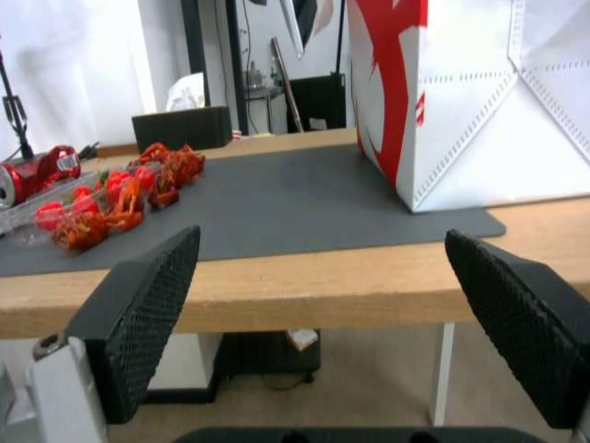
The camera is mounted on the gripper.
Between the spot at (33, 211) and the spot at (186, 133), the lens is nearest to the spot at (33, 211).
Of the shells at pixel (169, 165) and the mat at pixel (295, 197), the one in front from the camera's view is the mat.
The bag at pixel (479, 104) appears at a camera distance of 27 centimeters.
